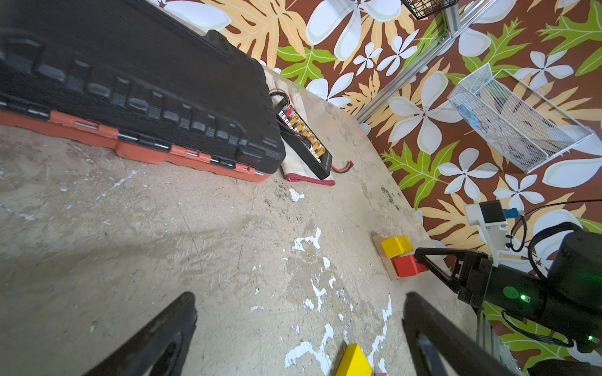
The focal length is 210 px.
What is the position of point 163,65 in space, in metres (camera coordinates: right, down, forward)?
(-0.119, -0.098, 0.184)

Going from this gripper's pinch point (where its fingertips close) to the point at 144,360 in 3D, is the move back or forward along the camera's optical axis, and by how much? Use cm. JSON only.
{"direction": "back", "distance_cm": 3.1}

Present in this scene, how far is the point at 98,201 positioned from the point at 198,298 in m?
0.098

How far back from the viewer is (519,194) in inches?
23.17

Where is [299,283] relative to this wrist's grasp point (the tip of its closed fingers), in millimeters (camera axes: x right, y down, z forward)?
(1, 52, 142)

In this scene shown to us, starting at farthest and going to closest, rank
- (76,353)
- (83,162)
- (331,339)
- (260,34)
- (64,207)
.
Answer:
(260,34), (331,339), (83,162), (64,207), (76,353)

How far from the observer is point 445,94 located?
71.2 cm

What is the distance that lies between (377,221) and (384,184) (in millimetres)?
207

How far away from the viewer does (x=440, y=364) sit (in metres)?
0.080

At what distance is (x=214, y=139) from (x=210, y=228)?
7.7cm

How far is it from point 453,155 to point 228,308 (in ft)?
2.587

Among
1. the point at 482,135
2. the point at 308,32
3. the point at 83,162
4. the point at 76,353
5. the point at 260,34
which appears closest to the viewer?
the point at 76,353

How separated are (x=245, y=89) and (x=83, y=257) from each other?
209 millimetres

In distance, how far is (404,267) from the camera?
35.7 cm

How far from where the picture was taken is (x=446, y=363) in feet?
0.479

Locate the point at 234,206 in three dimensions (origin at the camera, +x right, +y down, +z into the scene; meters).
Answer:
(-0.071, 0.022, 0.229)

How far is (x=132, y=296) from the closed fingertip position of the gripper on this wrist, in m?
0.120

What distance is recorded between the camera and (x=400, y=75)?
2.572ft

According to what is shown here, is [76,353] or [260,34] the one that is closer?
[76,353]

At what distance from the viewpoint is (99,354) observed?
118 mm

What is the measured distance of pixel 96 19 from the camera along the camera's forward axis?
0.161 meters

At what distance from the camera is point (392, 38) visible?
63.7 centimetres

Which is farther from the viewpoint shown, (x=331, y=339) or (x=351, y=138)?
(x=351, y=138)

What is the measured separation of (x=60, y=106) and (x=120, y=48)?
61 mm

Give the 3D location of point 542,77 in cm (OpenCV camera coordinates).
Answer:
(65.1, -27.2, 56.5)

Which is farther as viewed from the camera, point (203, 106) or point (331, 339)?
point (331, 339)

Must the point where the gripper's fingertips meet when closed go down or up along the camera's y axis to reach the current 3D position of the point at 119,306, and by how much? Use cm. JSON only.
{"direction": "down", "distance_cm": 2.1}
